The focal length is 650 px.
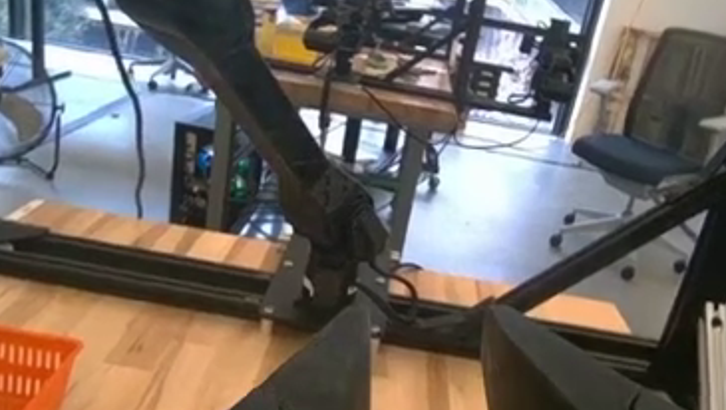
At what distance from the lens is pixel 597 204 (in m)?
3.936

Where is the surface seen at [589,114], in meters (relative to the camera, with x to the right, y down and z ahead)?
(1.272, -0.506, 3.586)

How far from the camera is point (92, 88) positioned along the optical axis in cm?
418.1

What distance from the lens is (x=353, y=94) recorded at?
6.167 feet

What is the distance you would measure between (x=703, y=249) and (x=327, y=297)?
0.366m

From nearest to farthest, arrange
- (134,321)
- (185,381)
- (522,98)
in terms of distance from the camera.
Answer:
(185,381) → (134,321) → (522,98)

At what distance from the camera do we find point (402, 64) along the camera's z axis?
2151 mm

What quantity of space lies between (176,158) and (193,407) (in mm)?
2169

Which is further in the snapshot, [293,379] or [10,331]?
[10,331]

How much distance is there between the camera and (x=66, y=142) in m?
3.614

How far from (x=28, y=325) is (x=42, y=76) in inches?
119.06

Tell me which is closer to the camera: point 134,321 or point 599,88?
point 134,321

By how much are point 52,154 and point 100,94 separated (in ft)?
3.020

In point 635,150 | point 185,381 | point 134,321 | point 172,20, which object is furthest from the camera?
point 635,150

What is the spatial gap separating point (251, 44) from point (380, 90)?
149.9 centimetres

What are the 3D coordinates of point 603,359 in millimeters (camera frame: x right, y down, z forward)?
(252, 161, 663)

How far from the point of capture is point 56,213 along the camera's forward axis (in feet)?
2.663

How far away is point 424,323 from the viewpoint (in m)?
0.666

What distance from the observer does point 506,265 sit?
290.5 cm

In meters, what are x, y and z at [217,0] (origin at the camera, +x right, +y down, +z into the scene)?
(-0.095, -0.134, 0.428)

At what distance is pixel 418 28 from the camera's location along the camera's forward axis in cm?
235.9

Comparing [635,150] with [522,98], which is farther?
[635,150]

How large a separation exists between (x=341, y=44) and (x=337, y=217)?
1.529m
